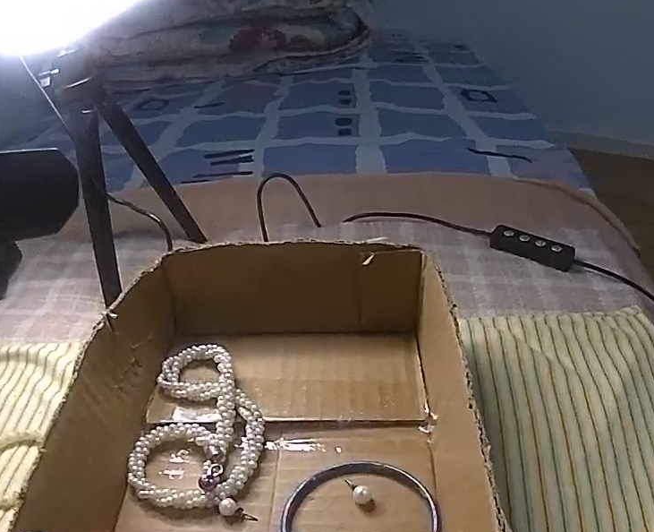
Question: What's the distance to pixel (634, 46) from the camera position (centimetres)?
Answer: about 144.0cm

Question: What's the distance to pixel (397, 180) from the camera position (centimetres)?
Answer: about 55.9cm

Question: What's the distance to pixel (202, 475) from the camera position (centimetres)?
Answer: about 24.2cm

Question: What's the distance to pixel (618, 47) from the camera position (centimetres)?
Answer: about 145.5cm

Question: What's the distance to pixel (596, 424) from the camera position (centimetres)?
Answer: about 26.7cm

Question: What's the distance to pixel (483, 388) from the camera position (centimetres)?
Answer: about 29.9cm

